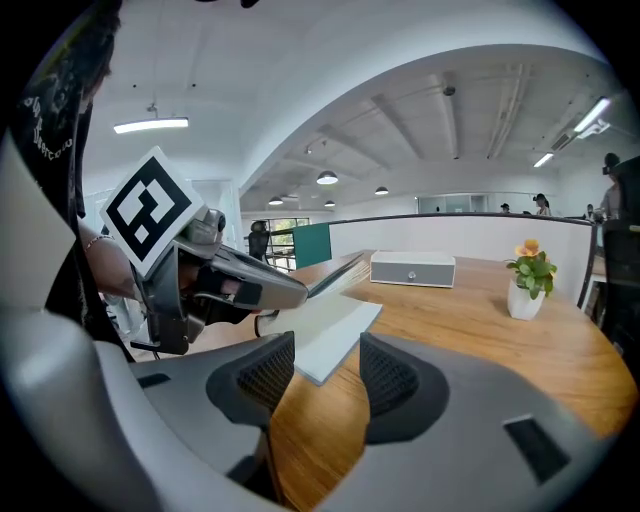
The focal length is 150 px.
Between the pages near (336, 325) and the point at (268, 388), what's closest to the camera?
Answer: Should be the point at (268, 388).
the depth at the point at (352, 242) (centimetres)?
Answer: I'd say 119.6 centimetres.
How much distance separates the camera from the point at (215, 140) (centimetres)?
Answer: 247.1 centimetres or so.
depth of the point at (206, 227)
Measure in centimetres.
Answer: It's about 10.9 centimetres away.
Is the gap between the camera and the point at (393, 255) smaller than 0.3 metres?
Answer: no
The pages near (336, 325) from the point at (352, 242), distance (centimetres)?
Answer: approx 98.8 centimetres
